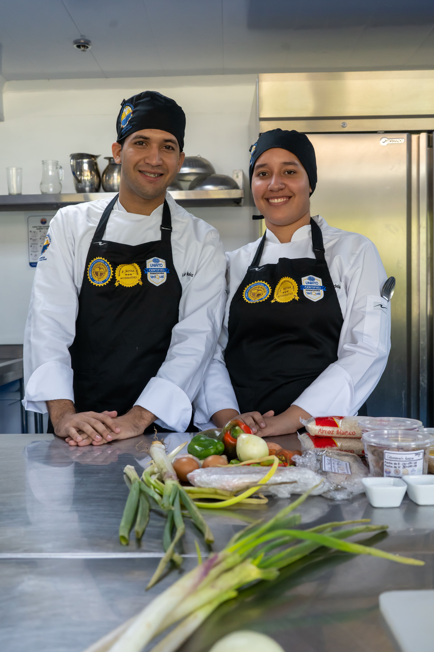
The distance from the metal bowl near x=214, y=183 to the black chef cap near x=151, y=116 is 4.3 ft.
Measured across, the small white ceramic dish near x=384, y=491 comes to 0.2 ft.
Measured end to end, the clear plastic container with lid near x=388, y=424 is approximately 0.4 ft.
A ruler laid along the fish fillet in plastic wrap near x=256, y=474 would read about 0.8 ft.
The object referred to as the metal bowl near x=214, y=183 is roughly 0.7 ft long.
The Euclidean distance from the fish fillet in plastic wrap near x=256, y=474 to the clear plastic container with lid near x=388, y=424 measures 1.1 ft.
